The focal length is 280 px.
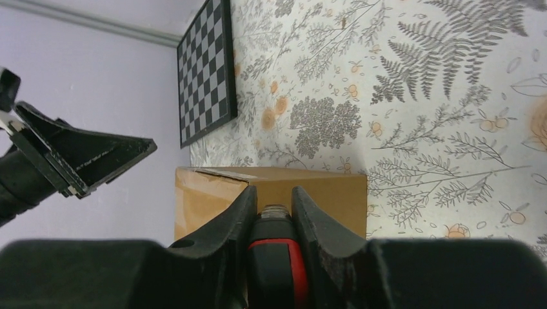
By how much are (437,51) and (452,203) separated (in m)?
0.14

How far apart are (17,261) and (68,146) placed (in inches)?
11.81

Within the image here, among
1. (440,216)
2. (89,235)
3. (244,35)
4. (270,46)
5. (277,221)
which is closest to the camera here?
(277,221)

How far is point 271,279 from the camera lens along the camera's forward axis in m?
0.08

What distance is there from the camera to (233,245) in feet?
0.25

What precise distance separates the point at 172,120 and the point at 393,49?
0.72 metres

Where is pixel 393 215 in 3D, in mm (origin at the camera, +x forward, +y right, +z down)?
(299, 127, 63)

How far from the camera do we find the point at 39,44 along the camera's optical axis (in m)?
0.69

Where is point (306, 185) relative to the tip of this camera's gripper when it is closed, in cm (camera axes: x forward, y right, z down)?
(12.4, 3.1, 0.9)

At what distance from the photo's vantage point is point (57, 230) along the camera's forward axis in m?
0.67

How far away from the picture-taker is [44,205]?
657 millimetres

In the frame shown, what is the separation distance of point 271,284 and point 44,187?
31.4 cm

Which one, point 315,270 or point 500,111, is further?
point 500,111

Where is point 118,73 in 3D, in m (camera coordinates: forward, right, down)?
(0.793, -0.452, -0.243)

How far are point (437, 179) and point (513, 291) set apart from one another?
266 mm

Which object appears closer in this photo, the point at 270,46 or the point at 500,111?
the point at 500,111

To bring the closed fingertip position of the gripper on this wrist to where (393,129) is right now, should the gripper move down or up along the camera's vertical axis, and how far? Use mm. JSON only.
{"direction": "up", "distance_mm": 49}

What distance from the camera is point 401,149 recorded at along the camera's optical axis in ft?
0.96

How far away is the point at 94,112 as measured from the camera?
74.4cm

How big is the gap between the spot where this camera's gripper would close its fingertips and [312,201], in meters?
0.04

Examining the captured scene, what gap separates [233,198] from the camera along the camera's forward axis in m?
0.25

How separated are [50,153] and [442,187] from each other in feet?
1.23

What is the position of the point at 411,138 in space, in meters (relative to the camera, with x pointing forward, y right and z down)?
(0.285, 0.139, -0.020)

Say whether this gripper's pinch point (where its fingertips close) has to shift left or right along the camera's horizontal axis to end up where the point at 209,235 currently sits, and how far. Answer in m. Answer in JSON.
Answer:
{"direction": "left", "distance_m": 0.019}

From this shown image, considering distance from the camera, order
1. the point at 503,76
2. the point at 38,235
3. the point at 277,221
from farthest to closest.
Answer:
the point at 38,235
the point at 503,76
the point at 277,221

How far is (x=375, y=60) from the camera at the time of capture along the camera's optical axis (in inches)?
12.55

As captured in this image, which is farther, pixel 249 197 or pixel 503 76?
pixel 503 76
